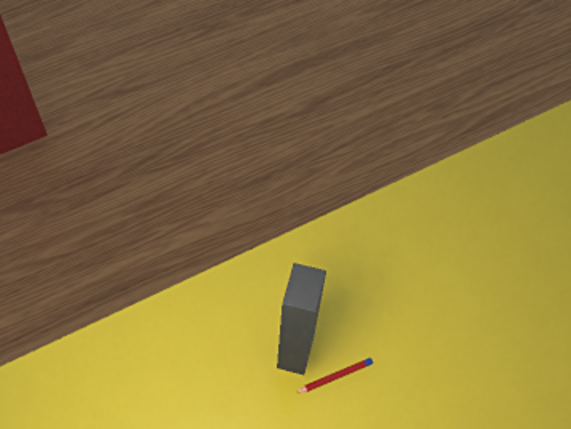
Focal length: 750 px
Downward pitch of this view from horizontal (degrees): 59 deg
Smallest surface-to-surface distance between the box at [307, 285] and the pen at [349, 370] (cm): 1.3 centimetres
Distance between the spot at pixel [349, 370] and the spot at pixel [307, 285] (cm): 20.9 centimetres
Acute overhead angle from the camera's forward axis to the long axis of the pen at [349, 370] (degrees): 62 deg
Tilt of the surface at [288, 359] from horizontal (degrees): 90 deg
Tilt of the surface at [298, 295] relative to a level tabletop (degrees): 0 deg
